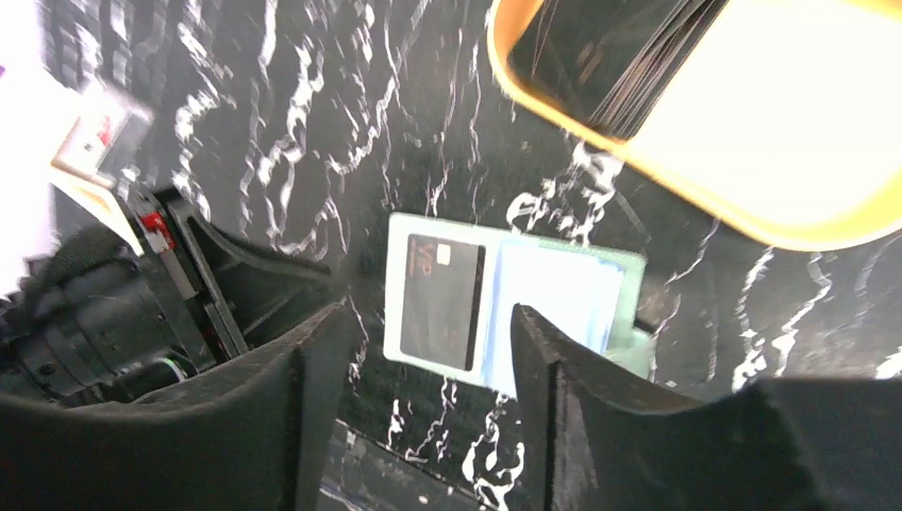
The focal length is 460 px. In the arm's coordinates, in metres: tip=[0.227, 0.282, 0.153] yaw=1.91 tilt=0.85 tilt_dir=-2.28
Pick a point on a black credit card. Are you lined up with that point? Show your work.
Black credit card: at (443, 272)
Going straight down, the gripper lands at: (549, 257)
Gap right in the picture ≈ -0.070 m
Gap up in the picture ≈ -0.014 m
Picture right, in the arm's axes = (cos(yaw), sin(yaw)) = (cos(1.91), sin(1.91)) = (-0.333, 0.943)
Picture up, in the arm's axes = (-sin(yaw), cos(yaw)) = (-0.943, -0.333)
Move = gap right × picture right + gap up × picture up = -0.070 × (-0.333, 0.943) + (-0.014) × (-0.943, -0.333) = (0.037, -0.061) m
Target = tip + move = (0.227, 0.282) + (0.037, -0.061) = (0.264, 0.221) m
Length of the move = √(0.037² + (-0.061)²) = 0.071 m
Lined up (within 0.02 m)? 0.071 ≥ 0.02, so no
